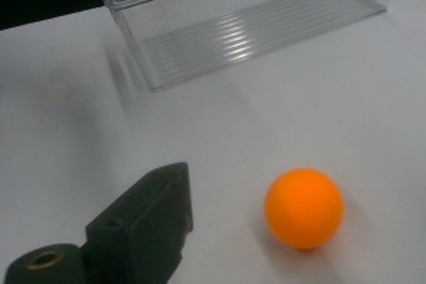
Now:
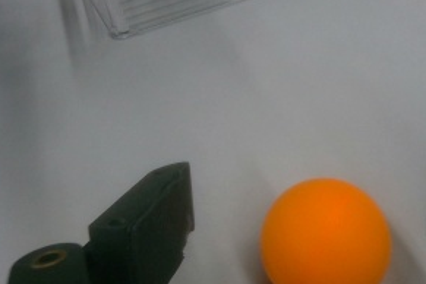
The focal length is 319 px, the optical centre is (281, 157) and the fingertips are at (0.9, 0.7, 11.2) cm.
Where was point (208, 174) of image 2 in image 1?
[222, 186]
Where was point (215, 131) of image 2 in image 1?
[227, 153]
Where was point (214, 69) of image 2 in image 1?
[226, 110]
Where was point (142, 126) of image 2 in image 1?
[175, 151]
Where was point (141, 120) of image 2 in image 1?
[174, 147]
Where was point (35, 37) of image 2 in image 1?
[95, 93]
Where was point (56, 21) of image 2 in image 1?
[109, 81]
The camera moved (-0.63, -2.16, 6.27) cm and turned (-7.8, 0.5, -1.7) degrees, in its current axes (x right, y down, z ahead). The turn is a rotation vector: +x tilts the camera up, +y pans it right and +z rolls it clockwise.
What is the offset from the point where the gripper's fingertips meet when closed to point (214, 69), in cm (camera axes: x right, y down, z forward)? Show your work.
Match in image 1: (226, 110)
Lens distortion: small, but the parallax is too slight for a reliable depth
Depth ≈ 17.7 cm
Right of the camera = (x - centre x) * depth / focal length = (214 - 281) * 17.7 / 319 = -3.7 cm
Down from the camera = (y - centre y) * depth / focal length = (69 - 157) * 17.7 / 319 = -4.9 cm
Offset = (right, down, depth) - fingertips = (-3.7, -4.9, 17.7) - (0.9, 0.7, 11.2) = (-4.6, -5.6, 6.5) cm
Between the fingers? no
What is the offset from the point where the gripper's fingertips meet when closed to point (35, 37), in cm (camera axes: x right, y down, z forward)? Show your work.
Match in image 1: (95, 93)
Lens distortion: small
With the camera's turn undone = (95, 93) rotated by (7.8, -0.5, 1.7) degrees = (87, 40)
Disparity in x = 87 - 35 = 52 px
Pixels from centre = 87 - 281 = -194 px
Depth = (focal length * move right - pixels from centre * move ahead) / disparity = (319 * (-0.63) - (-194) * 6.27) / 52 = (-200.97 - (-1216.38)) / 52 = 1015.41 / 52 = 19.5 cm
Right of the camera ≈ -15.2 cm
Down from the camera ≈ -7.5 cm
Offset = (right, down, depth) - fingertips = (-15.2, -7.5, 19.5) - (0.9, 0.7, 11.2) = (-16.1, -8.2, 8.3) cm
Between the fingers? no
